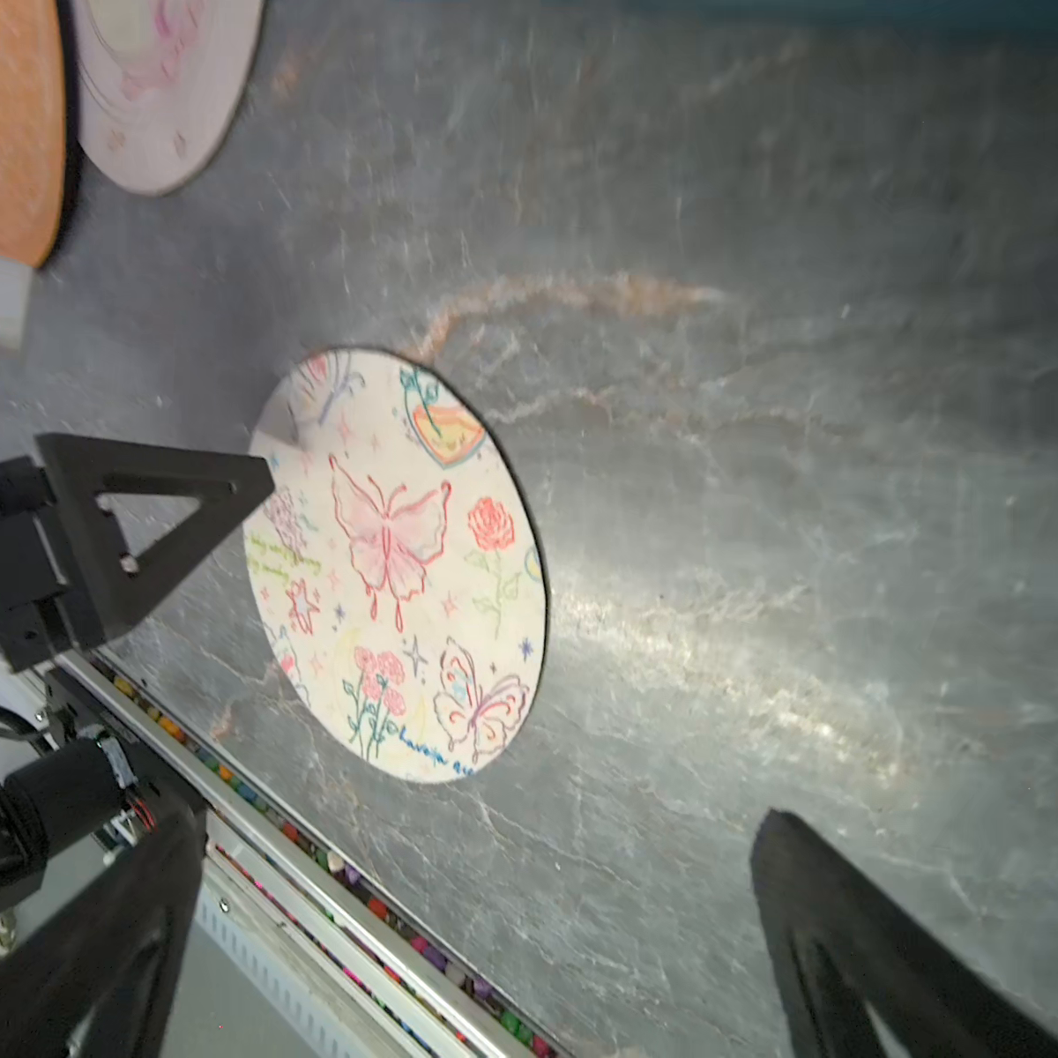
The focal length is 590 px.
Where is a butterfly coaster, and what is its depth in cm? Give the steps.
Pixel: (396, 575)
Opposite edges: (326, 352), (461, 777)
Apparent span = sqrt((461 - 326)^2 + (777 - 352)^2) = 446 px
Actual span ≈ 17.8 cm
Depth = focal length * actual span / apparent span = 590 * 17.8 / 446 = 23.5 cm
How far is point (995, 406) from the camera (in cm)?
13.7
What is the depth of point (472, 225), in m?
0.197
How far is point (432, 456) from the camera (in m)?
0.226
